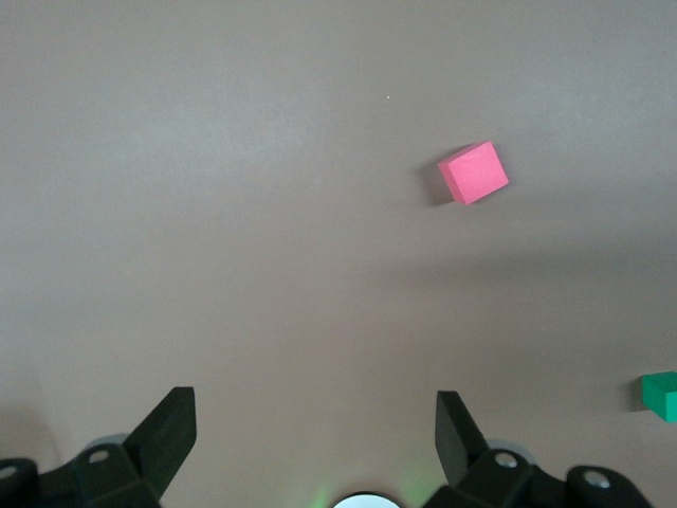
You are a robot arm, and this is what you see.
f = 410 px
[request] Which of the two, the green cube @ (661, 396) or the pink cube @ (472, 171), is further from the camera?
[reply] The green cube.
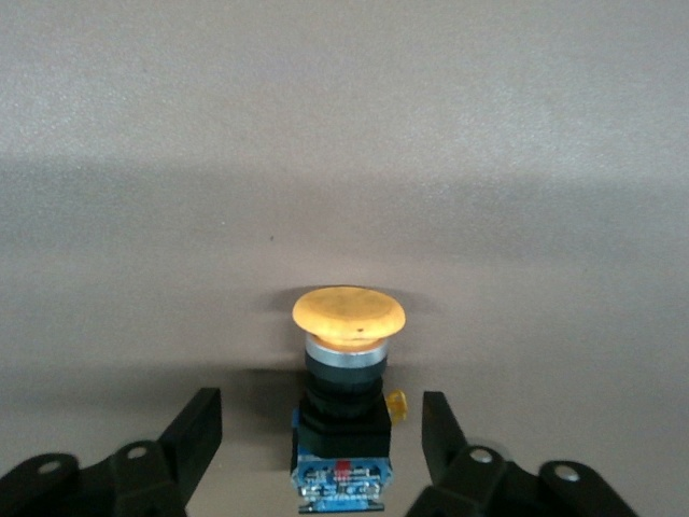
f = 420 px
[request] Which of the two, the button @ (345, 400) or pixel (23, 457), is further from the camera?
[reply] Pixel (23, 457).
